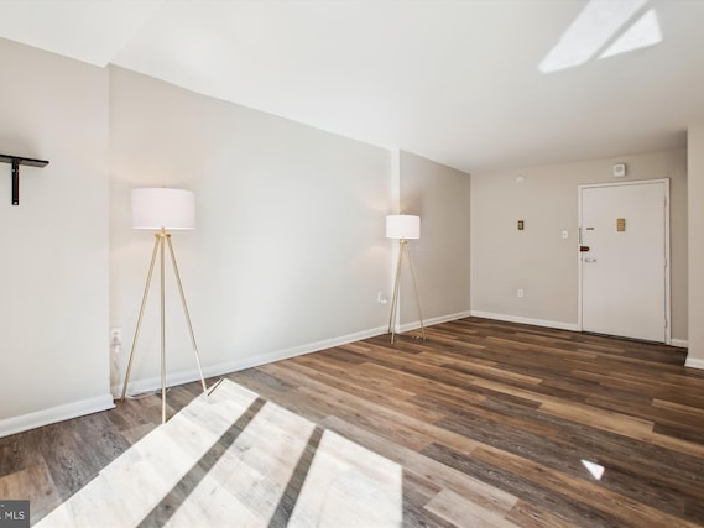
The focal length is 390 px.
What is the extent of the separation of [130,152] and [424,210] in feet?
12.8

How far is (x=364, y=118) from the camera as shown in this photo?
12.9 ft

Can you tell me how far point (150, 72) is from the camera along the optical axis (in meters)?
2.90

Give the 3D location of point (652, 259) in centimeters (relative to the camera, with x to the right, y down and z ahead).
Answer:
(375, -6, 503)

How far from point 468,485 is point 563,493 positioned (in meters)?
0.41

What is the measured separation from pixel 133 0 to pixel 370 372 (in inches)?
121

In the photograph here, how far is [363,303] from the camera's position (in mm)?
4850

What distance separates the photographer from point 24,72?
2356mm

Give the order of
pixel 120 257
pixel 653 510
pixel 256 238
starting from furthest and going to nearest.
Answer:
pixel 256 238
pixel 120 257
pixel 653 510

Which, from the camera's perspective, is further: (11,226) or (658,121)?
(658,121)

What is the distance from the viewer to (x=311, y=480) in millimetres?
1854

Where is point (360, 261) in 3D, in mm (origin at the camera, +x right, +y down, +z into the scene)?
(99, -30, 4783)

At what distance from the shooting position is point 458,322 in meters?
6.12

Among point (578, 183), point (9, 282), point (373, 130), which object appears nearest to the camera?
point (9, 282)

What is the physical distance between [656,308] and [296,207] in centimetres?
462

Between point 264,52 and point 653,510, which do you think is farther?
point 264,52

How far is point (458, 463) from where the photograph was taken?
2.04m

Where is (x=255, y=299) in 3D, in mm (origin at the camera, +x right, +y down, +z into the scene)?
(-914, 338, 3678)

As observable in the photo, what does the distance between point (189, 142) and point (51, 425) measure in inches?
87.8

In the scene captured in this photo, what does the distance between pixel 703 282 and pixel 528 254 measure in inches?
90.9

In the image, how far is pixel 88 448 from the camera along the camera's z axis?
2112 millimetres

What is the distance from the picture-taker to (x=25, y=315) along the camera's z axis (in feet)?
7.74

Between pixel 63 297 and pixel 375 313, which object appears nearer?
pixel 63 297
